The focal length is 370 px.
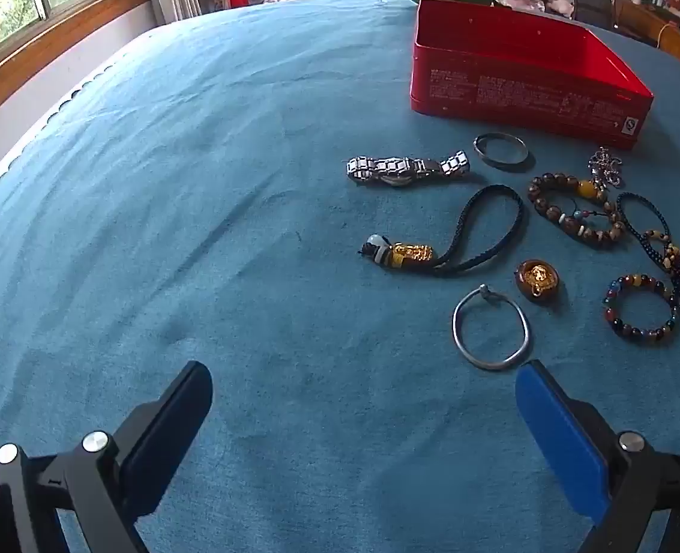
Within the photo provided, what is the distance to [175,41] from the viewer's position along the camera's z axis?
22.39 inches

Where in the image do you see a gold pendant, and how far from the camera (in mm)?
(538, 280), 195 mm

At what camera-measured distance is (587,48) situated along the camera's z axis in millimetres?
355

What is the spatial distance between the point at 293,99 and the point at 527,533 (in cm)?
40.3

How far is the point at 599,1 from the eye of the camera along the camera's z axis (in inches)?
52.02

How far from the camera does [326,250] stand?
23.4 cm

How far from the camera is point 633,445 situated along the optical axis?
0.183ft

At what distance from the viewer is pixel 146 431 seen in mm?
74

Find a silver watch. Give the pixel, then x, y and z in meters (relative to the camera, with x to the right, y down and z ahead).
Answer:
(405, 169), at (0.048, -0.079, 0.260)

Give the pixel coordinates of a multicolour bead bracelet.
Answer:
(642, 308)

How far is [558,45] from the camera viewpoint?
0.38 metres

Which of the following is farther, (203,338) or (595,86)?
(595,86)

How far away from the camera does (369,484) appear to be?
15.3 centimetres

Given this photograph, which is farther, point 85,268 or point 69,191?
point 69,191

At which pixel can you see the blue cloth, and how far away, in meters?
(183,230), 0.255 meters

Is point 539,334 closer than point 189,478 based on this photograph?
No

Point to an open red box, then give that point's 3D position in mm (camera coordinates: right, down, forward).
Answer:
(525, 80), at (162, -173, 262)

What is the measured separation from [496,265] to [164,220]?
0.24m

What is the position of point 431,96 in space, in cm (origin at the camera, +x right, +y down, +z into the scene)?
(8.3, -16.5, 30.2)

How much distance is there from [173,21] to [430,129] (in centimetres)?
198.5

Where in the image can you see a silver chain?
(606, 167)

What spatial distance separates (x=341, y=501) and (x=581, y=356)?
0.15 metres

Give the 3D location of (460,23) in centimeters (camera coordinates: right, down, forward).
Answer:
(16.2, -35.2, 40.6)
